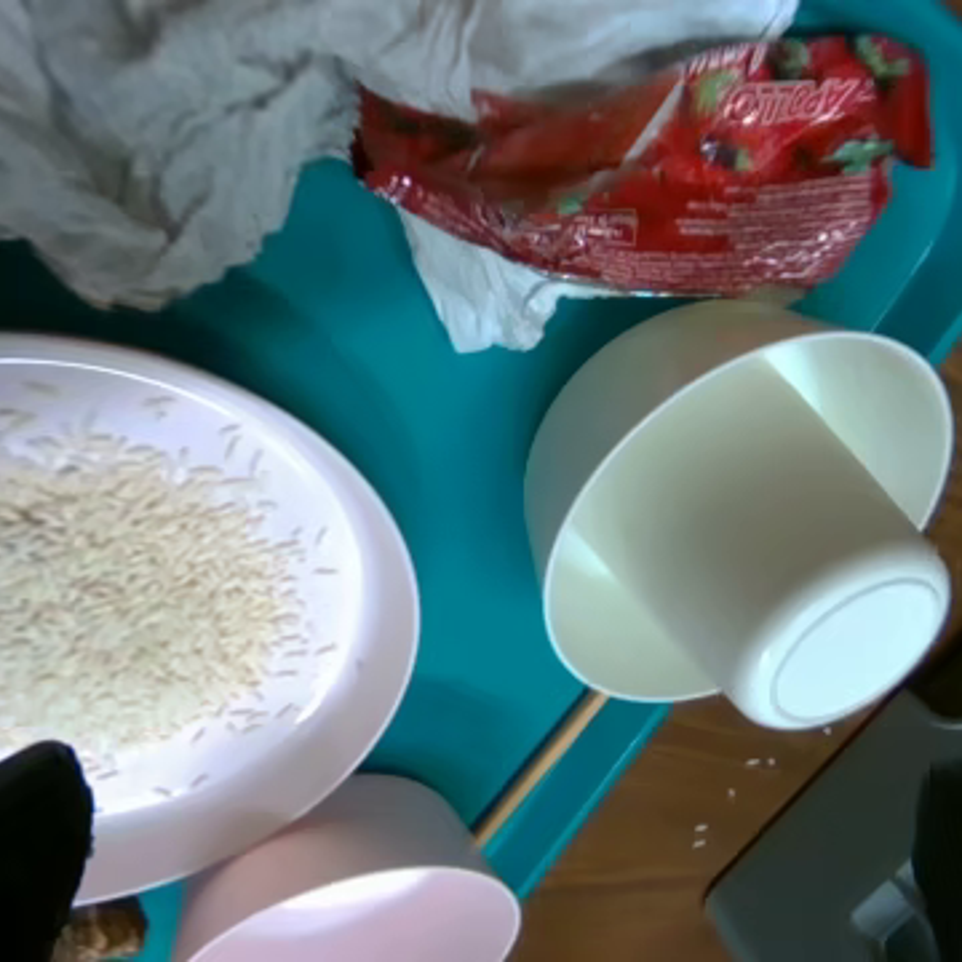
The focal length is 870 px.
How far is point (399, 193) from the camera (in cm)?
16.1
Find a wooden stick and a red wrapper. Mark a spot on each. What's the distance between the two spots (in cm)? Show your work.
Wooden stick: pixel (575, 720), depth ≈ 32.1 cm
Red wrapper: pixel (690, 185), depth ≈ 19.3 cm
Difference across the image ≈ 15.4 cm
Depth difference = 32.1 - 19.3 = 12.8 cm
Total distance = √(difference across the image² + depth difference²) = √(15.4² + 12.8²) = 20.0 cm
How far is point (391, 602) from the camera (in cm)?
24.2
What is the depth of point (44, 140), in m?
0.152
